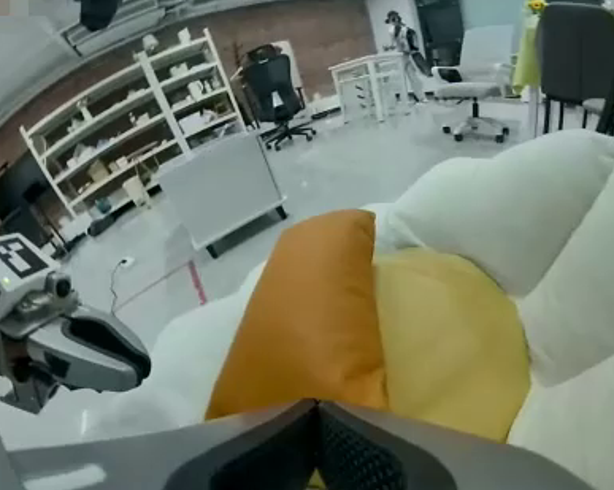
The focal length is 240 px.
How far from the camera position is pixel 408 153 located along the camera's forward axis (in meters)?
1.581

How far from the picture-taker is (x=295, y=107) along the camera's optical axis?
104.45 inches

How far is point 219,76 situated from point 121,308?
3884 mm

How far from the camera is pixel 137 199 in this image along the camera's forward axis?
3.151 meters

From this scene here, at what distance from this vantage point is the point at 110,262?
1.702m

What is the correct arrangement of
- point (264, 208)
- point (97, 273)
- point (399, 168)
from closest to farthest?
1. point (264, 208)
2. point (399, 168)
3. point (97, 273)

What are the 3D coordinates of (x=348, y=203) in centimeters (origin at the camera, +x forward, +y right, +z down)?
(117.5, 20.1, -20.6)

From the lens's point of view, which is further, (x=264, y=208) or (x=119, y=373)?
(x=264, y=208)

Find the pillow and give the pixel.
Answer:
[302,314]

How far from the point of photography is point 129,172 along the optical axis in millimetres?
3348

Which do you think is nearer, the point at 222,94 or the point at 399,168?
the point at 399,168

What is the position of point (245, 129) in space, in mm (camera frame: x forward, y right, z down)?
(3903, -1042, -1971)

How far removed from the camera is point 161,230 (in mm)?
1835

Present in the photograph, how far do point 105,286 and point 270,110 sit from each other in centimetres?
240.0

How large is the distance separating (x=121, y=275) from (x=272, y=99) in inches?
91.12

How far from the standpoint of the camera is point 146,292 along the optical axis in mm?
1087

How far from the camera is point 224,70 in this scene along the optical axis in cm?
358.9

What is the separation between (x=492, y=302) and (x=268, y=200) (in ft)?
3.381
